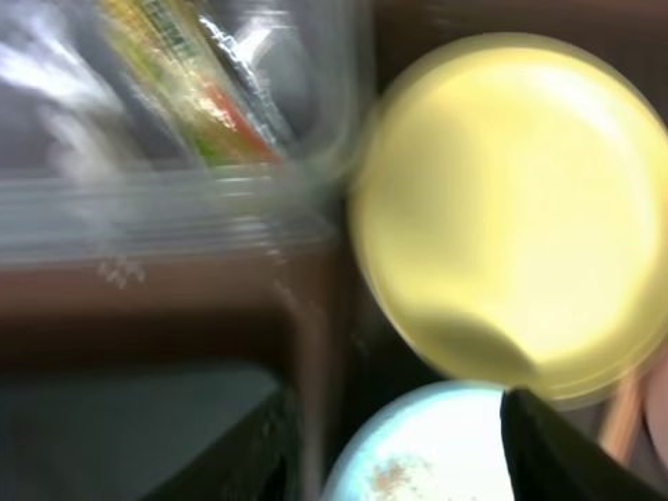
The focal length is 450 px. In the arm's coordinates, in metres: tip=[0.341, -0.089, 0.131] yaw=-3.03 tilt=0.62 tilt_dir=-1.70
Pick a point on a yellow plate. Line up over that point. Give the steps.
Yellow plate: pixel (525, 223)
Where the gripper would land: (349, 356)
Error right in the picture ≈ 0.095 m
Error up in the picture ≈ 0.072 m
Picture right, in the arm's axes = (cos(yaw), sin(yaw)) = (cos(-3.03), sin(-3.03)) = (-0.994, -0.111)
Picture up, in the arm's axes = (-sin(yaw), cos(yaw)) = (0.111, -0.994)
Move = error right × picture right + error up × picture up = 0.095 × (-0.994, -0.111) + 0.072 × (0.111, -0.994) = (-0.086, -0.082) m
Target = tip + move = (0.341, -0.089) + (-0.086, -0.082) = (0.255, -0.171) m
Distance to move = √((-0.086)² + (-0.082)²) = 0.119 m
Already lined up (within 0.02 m)? 0.119 ≥ 0.02, so no
